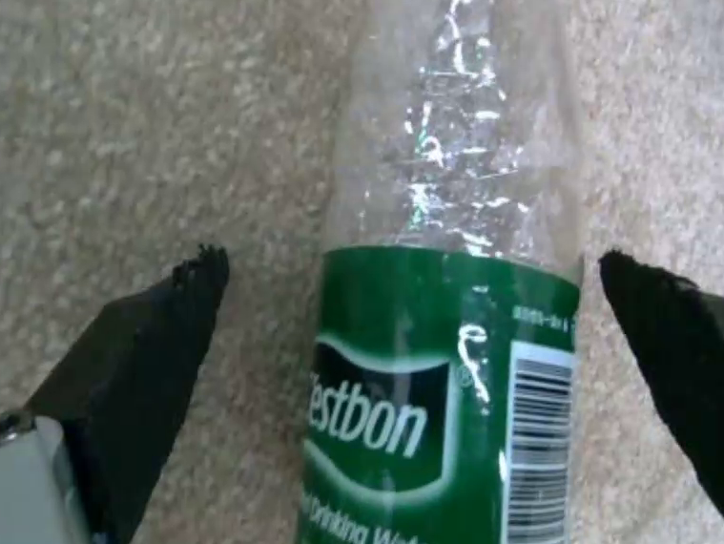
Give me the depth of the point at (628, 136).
Approx. 17.4 cm.

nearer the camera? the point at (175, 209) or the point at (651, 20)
The point at (175, 209).

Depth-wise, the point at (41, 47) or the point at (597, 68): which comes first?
The point at (41, 47).

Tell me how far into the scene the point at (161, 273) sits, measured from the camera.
Approx. 11.5 cm.

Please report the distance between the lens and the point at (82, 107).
Approx. 10.5 cm.

